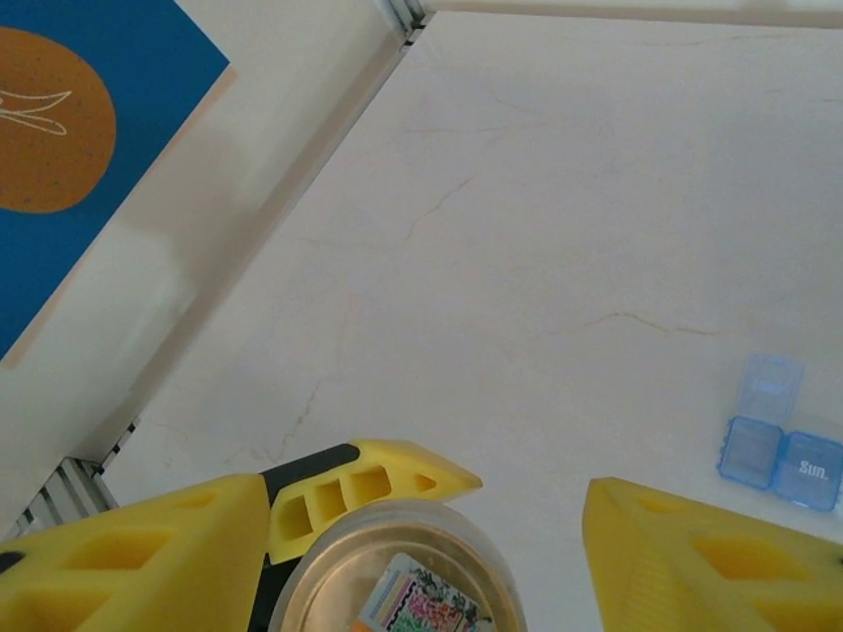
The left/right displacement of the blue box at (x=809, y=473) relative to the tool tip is twenty-one centimetres to the right.
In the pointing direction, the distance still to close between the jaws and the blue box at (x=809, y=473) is fifteen centimetres.
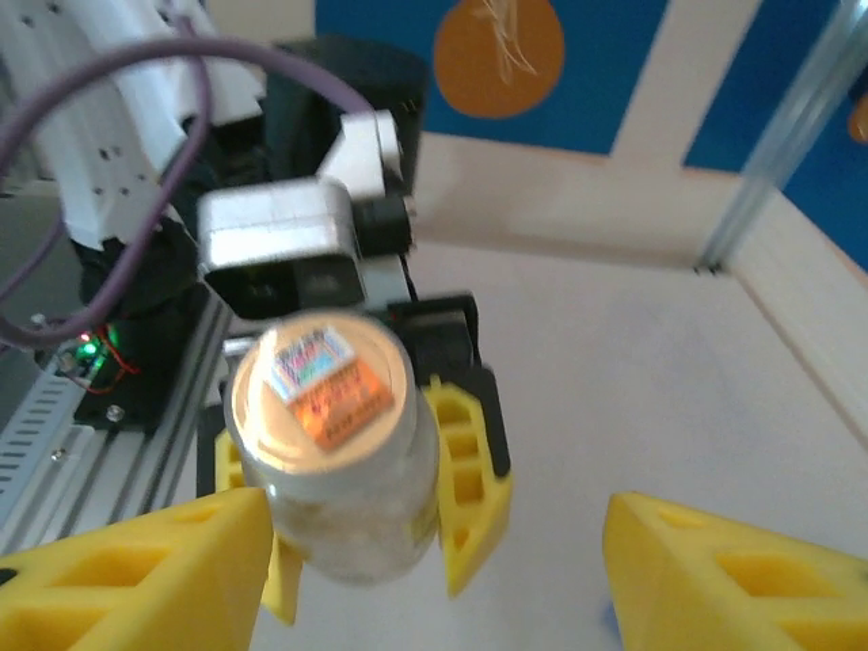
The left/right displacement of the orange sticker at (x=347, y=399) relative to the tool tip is two centimetres to the left.
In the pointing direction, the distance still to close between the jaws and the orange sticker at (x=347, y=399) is two centimetres.
